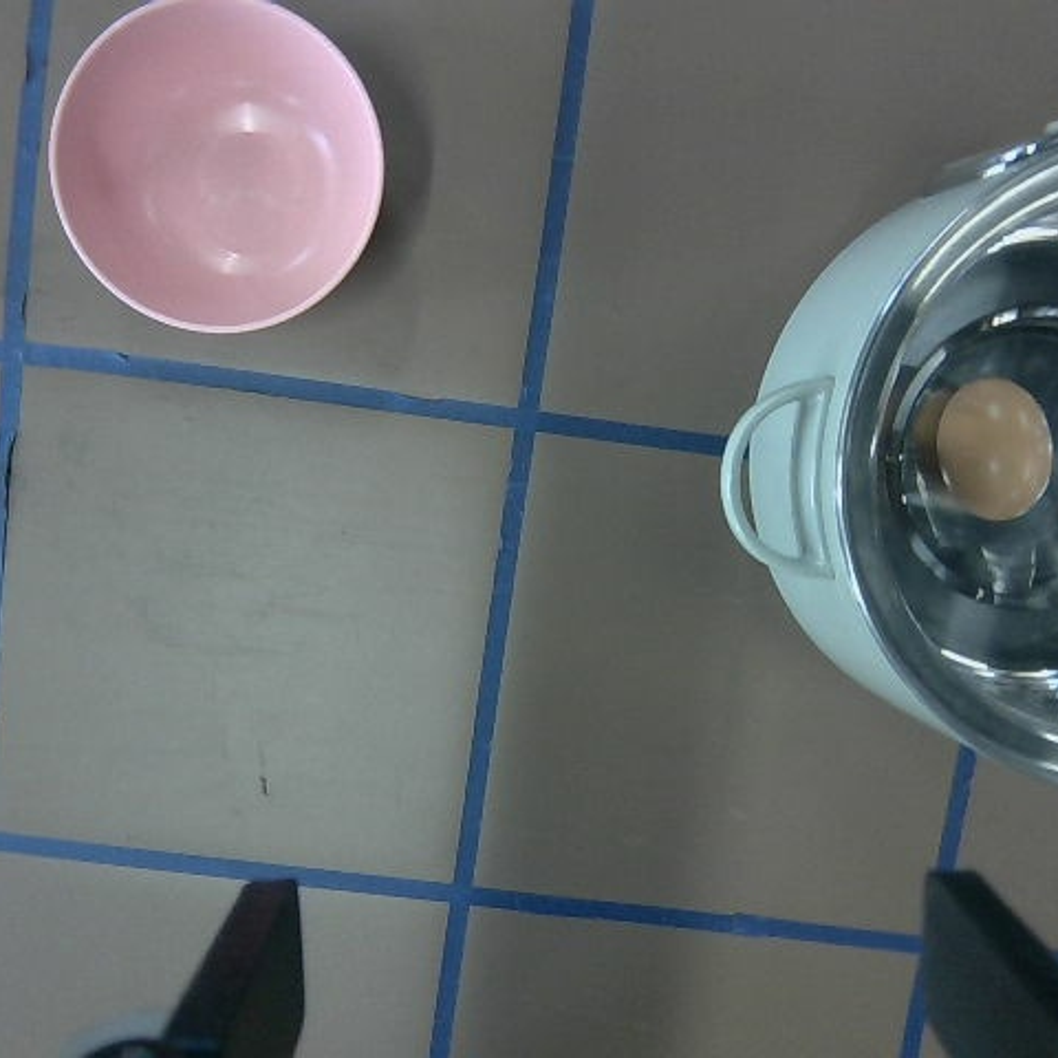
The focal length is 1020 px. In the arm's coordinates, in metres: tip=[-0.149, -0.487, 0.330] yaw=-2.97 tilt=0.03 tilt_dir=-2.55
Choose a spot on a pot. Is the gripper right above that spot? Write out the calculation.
Pot: pixel (970, 463)
Where the gripper would land: (533, 587)
Gap right in the picture ≈ 0.182 m
Gap up in the picture ≈ 0.059 m
Picture right, in the arm's axes = (cos(yaw), sin(yaw)) = (cos(-2.97), sin(-2.97)) = (-0.985, -0.171)
Picture up, in the arm's axes = (-sin(yaw), cos(yaw)) = (0.171, -0.985)
Move = gap right × picture right + gap up × picture up = 0.182 × (-0.985, -0.171) + 0.059 × (0.171, -0.985) = (-0.169, -0.089) m
Goal = tip + move = (-0.149, -0.487) + (-0.169, -0.089) = (-0.318, -0.576) m
Distance to move = √((-0.169)² + (-0.089)²) = 0.191 m
Lined up (within 0.02 m)? 0.191 ≥ 0.02, so no
